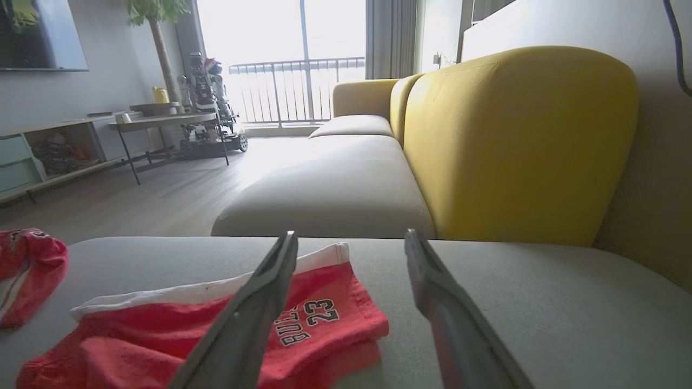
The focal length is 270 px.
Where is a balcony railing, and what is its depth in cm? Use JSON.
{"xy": [279, 91], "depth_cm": 349.9}
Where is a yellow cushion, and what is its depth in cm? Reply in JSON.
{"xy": [522, 114], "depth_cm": 43.5}
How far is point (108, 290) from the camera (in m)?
0.352
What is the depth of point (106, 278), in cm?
37.8
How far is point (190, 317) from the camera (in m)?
0.261
